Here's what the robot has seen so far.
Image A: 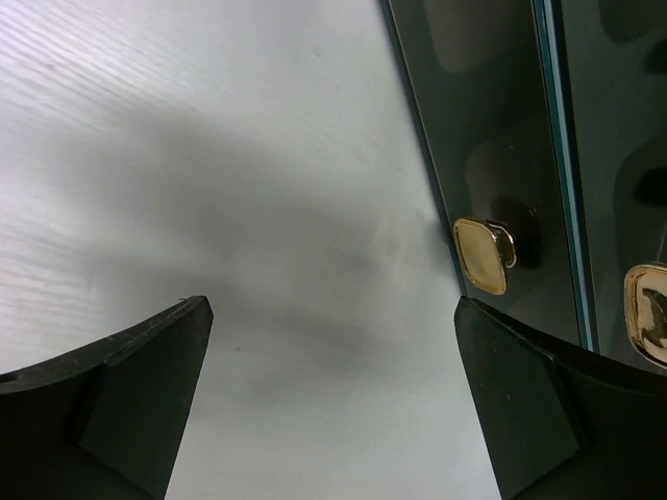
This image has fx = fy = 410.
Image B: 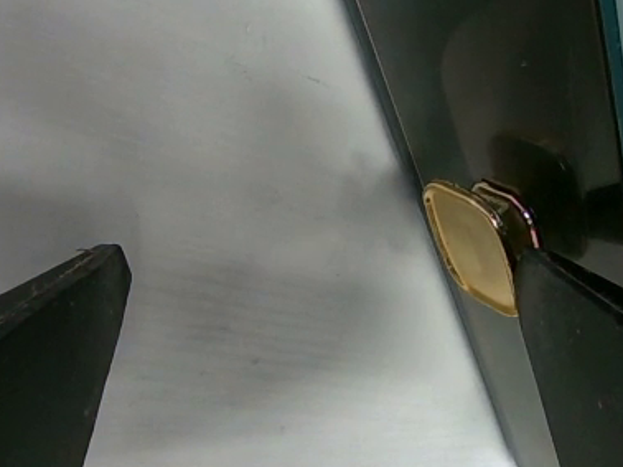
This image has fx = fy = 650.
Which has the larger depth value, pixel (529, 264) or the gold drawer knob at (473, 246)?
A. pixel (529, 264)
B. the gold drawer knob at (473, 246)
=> B. the gold drawer knob at (473, 246)
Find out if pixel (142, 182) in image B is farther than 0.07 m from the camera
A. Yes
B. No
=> A. Yes
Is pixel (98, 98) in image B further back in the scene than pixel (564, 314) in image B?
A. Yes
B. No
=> A. Yes
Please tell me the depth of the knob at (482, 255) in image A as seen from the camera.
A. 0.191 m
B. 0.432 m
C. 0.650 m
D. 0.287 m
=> A. 0.191 m
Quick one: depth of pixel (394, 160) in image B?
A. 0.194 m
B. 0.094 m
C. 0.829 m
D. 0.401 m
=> A. 0.194 m
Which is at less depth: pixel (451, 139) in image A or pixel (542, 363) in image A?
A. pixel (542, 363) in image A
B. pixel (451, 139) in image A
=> A. pixel (542, 363) in image A
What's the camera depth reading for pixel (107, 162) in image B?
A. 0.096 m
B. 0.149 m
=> B. 0.149 m
